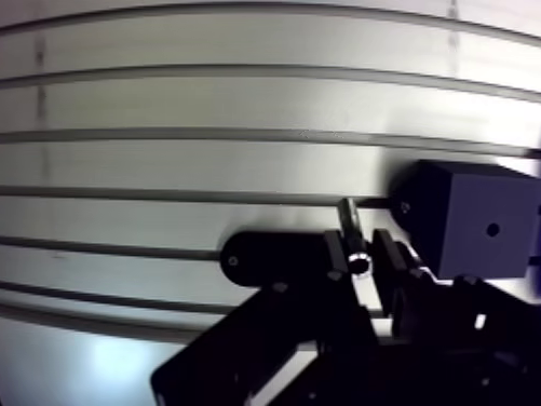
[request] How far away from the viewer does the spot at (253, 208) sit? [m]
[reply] 0.328 meters or so.
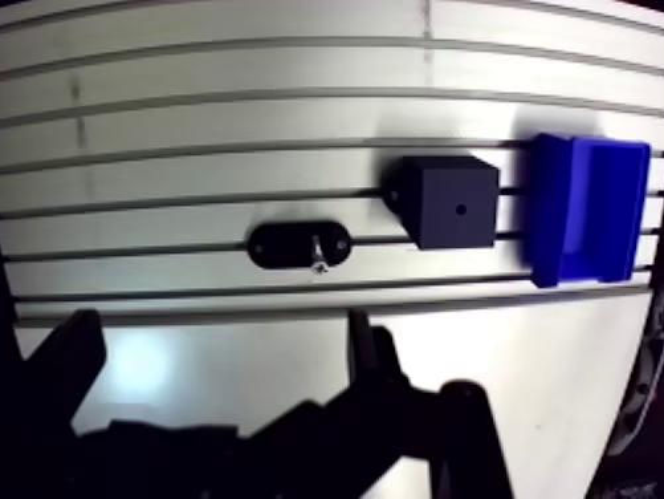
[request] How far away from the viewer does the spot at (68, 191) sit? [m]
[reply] 0.466 meters or so.
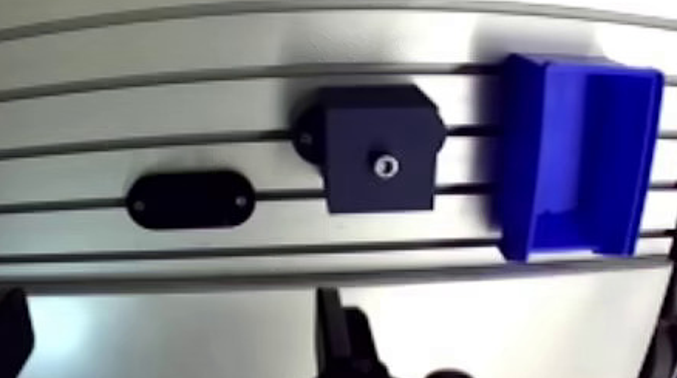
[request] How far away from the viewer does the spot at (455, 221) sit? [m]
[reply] 0.496 meters or so.
